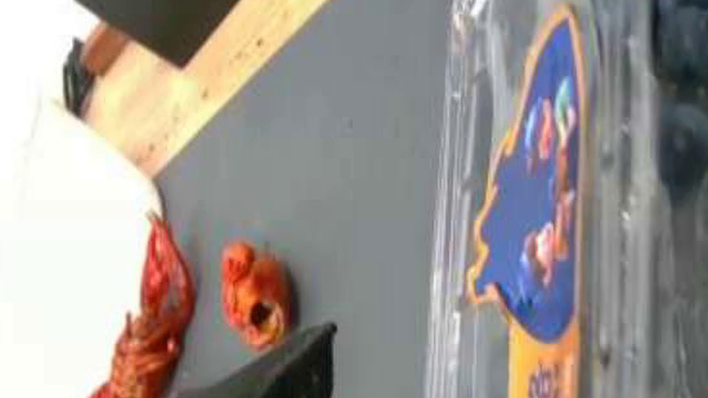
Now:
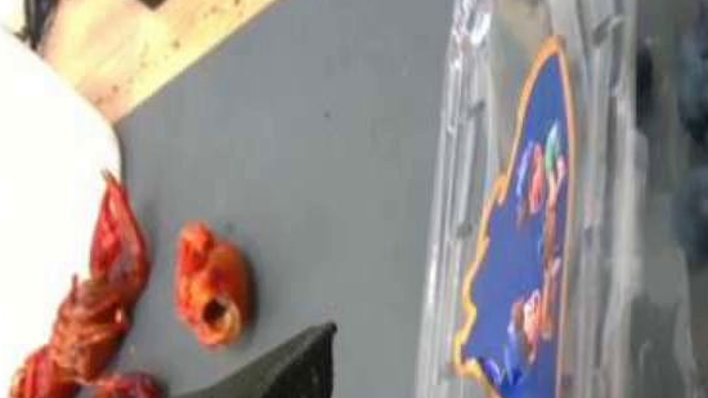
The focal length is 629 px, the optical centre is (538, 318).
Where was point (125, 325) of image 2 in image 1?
[177, 352]
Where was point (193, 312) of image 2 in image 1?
[241, 316]
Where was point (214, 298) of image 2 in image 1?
[259, 301]
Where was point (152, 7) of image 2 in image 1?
[180, 66]
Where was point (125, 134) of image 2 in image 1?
[164, 185]
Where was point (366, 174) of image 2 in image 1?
[389, 167]
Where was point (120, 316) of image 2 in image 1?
[171, 345]
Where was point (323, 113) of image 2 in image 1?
[346, 123]
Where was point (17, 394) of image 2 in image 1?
out of view
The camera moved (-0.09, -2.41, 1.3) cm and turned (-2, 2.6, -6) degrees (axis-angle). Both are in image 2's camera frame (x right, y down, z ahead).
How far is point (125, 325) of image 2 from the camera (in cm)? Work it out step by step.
Same point in image 1: (177, 352)
Lens distortion: small, but non-square pixels can throw off triangulation
Depth ≈ 35.3 cm
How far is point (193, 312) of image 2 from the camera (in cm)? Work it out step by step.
Same point in image 1: (241, 316)
Lens distortion: small
With the camera's turn undone = (241, 316) rotated by (2, -2.6, 6) degrees = (208, 260)
Disparity in y = 260 − 312 = -52 px
Pixels from centre = 260 − 318 = -58 px
Depth = (focal length × move down − pixels from centre × move ahead) ÷ disparity = (629 × (-2.41) − (-58) × 1.3) ÷ (-52) = (-1515.89 − (-75.4)) ÷ (-52) = -1440.49 ÷ (-52) = 27.7 cm
